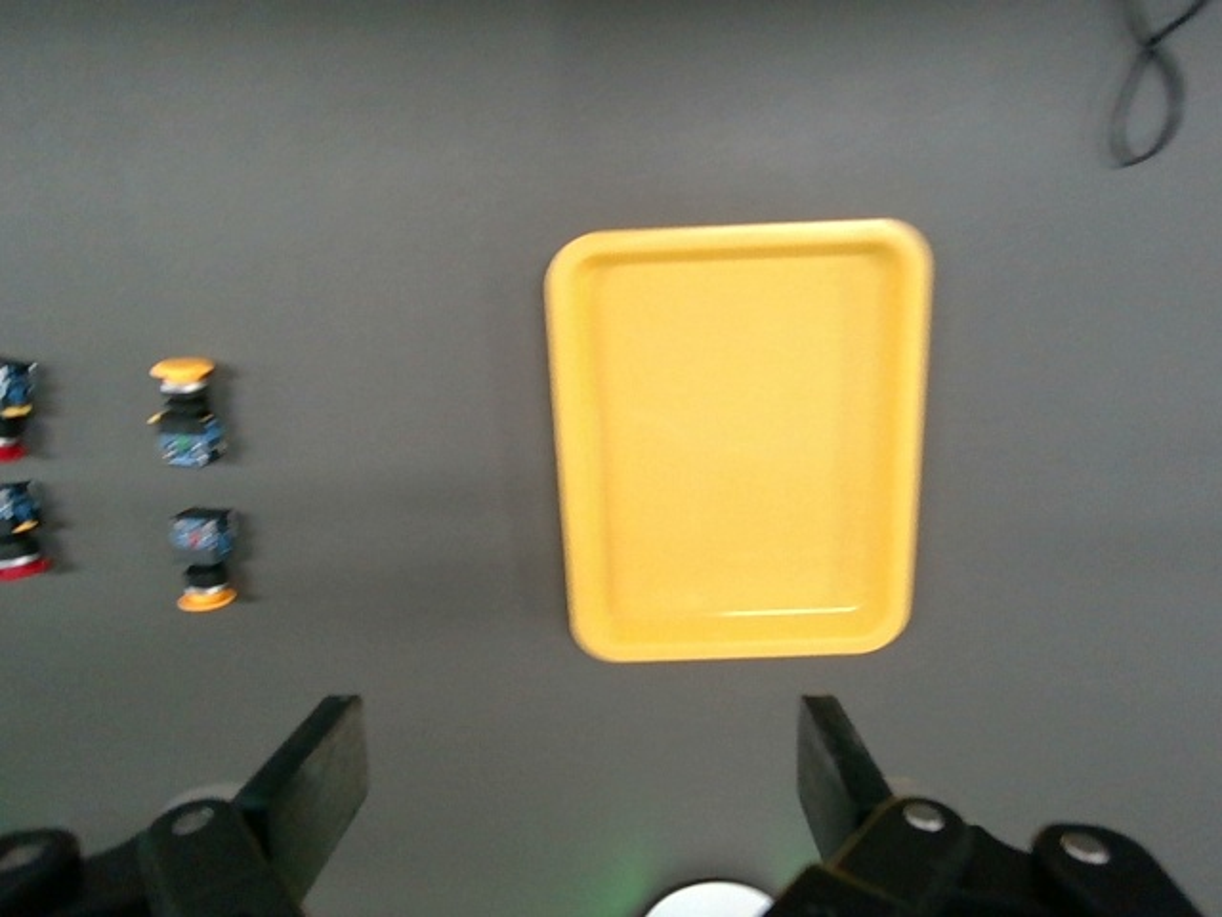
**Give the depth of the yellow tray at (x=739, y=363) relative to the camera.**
Its depth is about 0.559 meters.

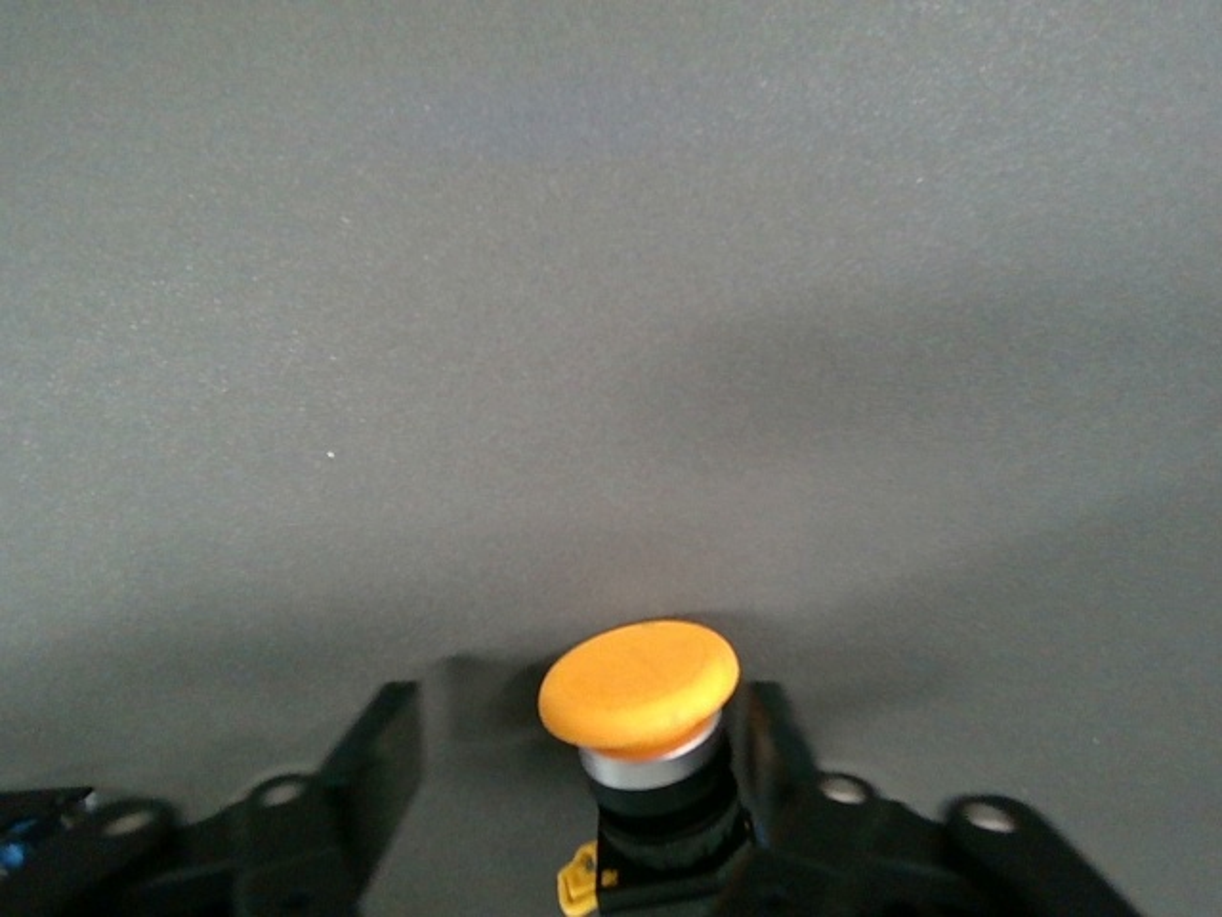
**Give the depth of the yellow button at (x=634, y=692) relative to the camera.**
Its depth is about 0.136 meters.

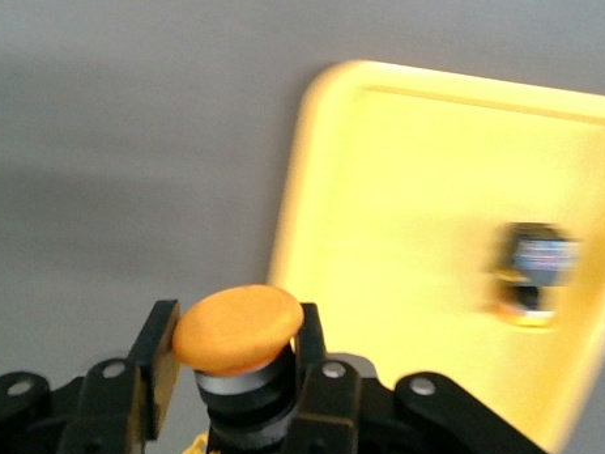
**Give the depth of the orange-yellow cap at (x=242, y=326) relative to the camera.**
Its depth is about 0.136 meters.

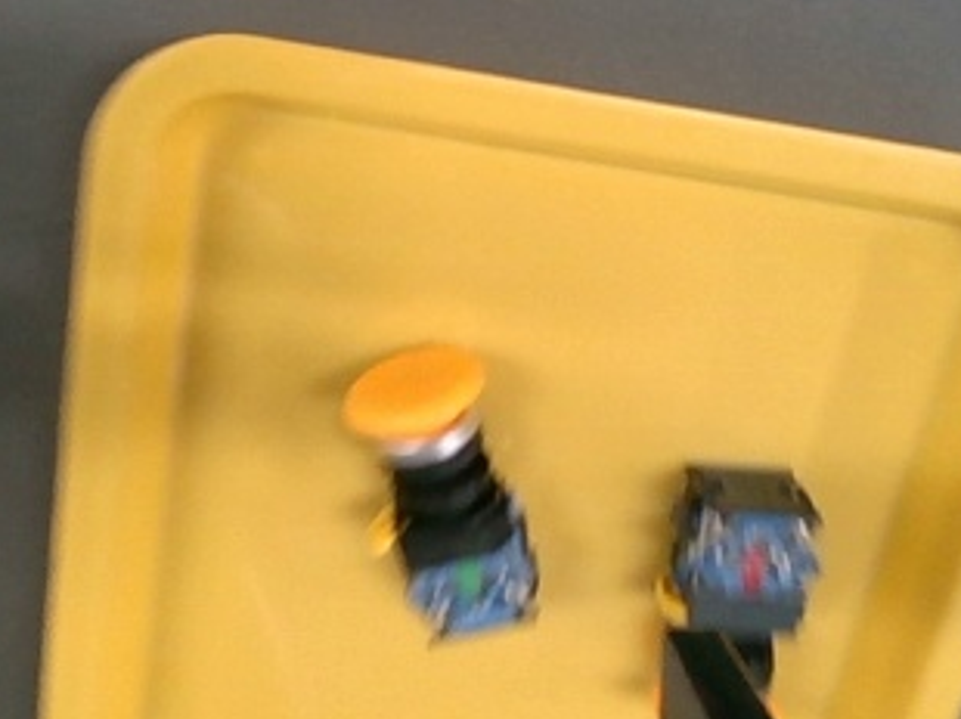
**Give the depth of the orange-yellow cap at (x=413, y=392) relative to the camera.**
Its depth is about 0.327 meters.

